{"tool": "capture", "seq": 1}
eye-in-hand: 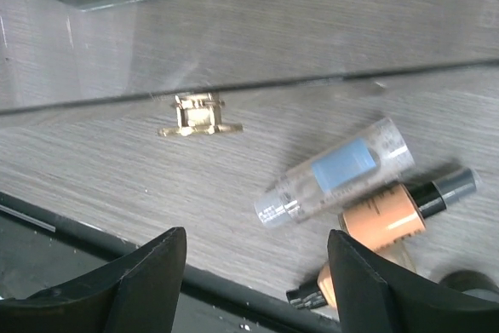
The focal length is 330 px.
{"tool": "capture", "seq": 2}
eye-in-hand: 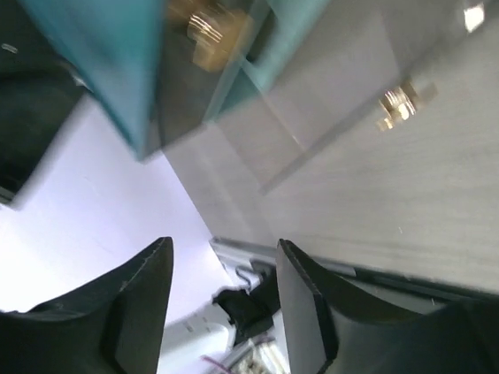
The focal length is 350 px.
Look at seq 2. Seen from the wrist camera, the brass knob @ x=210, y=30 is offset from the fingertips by 0.008 meters left.
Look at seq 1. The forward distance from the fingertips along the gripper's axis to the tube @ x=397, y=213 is 0.052 meters.
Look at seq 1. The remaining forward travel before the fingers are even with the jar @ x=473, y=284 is 0.020 meters.
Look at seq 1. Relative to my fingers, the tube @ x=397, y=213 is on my right.
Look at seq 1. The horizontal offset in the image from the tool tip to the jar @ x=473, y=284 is 0.153 meters right.
